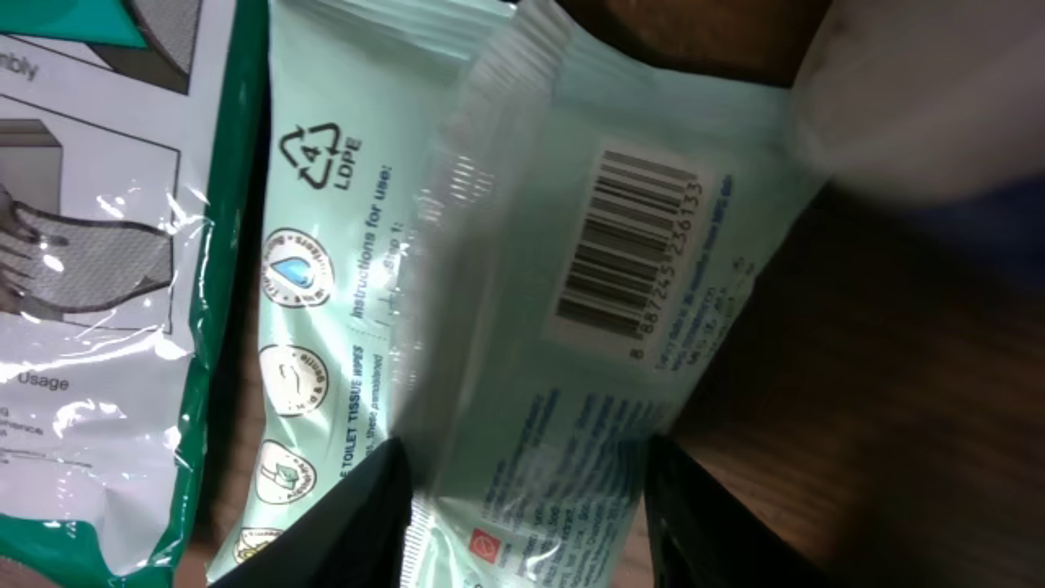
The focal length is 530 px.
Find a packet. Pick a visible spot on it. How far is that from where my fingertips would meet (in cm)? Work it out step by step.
Where the fingertips would meet: pixel (516, 486), depth ~ 9.5 cm
Packet: pixel (614, 198), depth ~ 7.3 cm
Forward = object depth - fingertip depth = 7.3 - 9.5 = -2.2 cm
Right of the fingertips ~ 1.4 cm
Down from the fingertips ~ -4.8 cm
Total distance = sqrt(forward**2 + right**2 + down**2) = sqrt((-2.2)**2 + 1.4**2 + (-4.8)**2) = 5.5 cm
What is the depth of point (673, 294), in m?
0.08
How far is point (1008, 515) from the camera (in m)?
0.10
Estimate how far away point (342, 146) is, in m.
0.08
